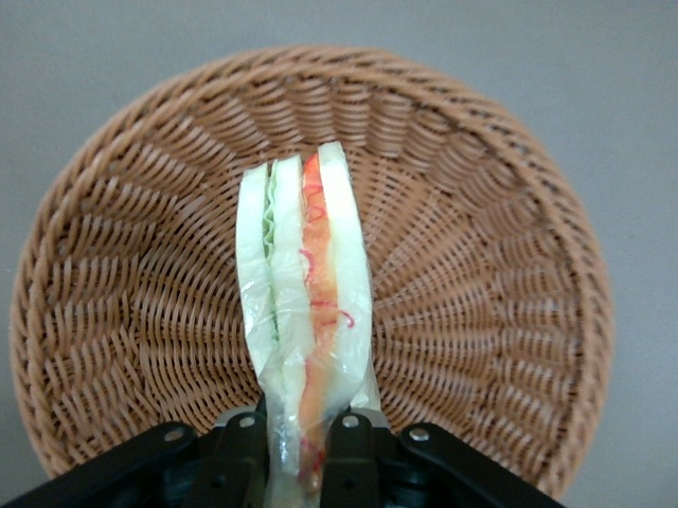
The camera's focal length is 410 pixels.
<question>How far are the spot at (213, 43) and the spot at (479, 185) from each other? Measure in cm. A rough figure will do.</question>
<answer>I get 17 centimetres.</answer>
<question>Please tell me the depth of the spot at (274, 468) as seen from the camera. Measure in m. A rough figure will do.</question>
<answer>Maybe 0.12 metres.</answer>
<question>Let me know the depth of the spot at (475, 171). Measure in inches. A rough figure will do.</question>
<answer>I'd estimate 8 inches.</answer>
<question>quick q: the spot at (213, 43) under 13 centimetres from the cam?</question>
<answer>no</answer>
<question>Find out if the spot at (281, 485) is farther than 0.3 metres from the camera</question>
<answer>no</answer>
